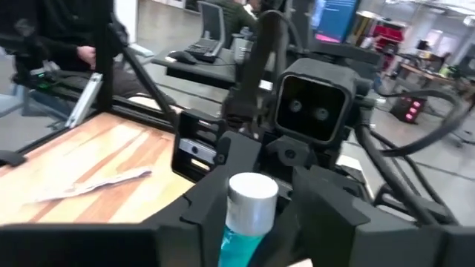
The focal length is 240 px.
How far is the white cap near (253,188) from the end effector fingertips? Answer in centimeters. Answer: 0.7 cm in a straight line.
